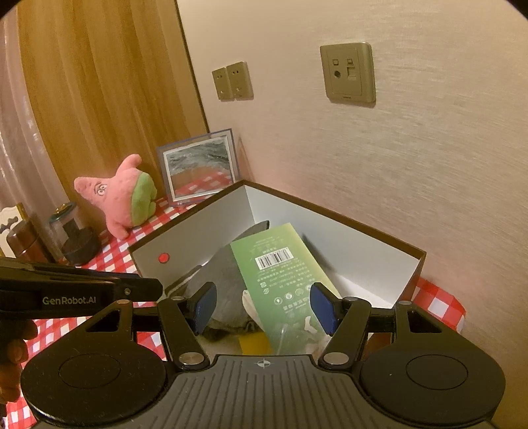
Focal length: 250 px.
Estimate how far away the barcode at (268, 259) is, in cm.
33.6
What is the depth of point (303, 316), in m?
0.259
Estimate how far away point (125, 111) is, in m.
0.587
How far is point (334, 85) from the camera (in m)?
0.308
